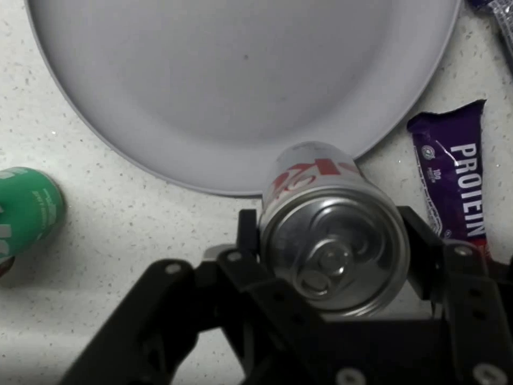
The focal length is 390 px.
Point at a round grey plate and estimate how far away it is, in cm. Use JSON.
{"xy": [206, 82], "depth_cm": 26.0}
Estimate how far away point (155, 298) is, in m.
0.103
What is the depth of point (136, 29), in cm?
25.6
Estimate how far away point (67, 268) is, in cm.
31.1
